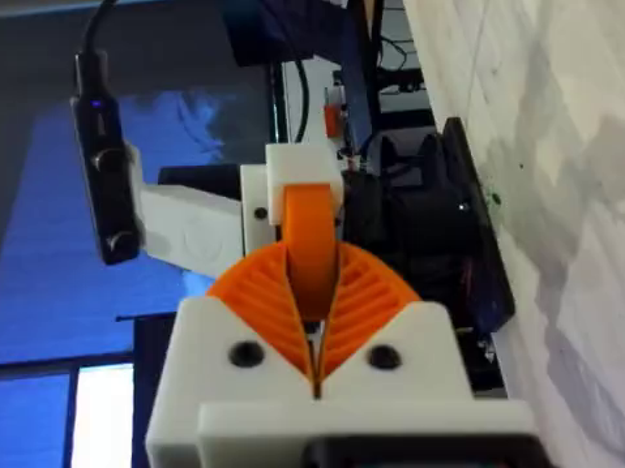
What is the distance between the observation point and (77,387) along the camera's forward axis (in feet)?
8.821

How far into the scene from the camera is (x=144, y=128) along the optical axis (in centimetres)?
302.5

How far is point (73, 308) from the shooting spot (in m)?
2.778

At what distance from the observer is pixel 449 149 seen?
470 mm

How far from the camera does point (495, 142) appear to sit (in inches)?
15.15

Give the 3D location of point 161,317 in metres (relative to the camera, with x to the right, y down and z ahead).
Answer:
(-0.676, 0.373, 2.125)

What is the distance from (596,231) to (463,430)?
206mm

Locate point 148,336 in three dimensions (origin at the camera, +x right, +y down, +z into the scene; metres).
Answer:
(-0.699, 0.438, 2.024)

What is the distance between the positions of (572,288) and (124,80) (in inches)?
132.46

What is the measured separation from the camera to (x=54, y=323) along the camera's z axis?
2.757m

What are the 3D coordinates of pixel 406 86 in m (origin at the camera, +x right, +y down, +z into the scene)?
(0.236, -0.372, 1.199)

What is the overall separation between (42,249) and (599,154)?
3.170 metres

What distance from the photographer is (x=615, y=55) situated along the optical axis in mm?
233

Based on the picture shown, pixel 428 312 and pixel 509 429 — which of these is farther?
pixel 428 312

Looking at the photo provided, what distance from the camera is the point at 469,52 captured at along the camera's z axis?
1.391 feet

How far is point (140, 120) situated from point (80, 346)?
1431 mm

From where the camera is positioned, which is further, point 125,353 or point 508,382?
point 125,353

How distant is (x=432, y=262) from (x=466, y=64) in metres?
0.183

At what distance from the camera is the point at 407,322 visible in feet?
0.502

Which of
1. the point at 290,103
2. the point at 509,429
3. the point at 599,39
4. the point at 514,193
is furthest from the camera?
the point at 290,103

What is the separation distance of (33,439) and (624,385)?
3.085m

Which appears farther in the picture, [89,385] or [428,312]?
[89,385]

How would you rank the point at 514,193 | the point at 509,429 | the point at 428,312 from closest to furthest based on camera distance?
1. the point at 509,429
2. the point at 428,312
3. the point at 514,193
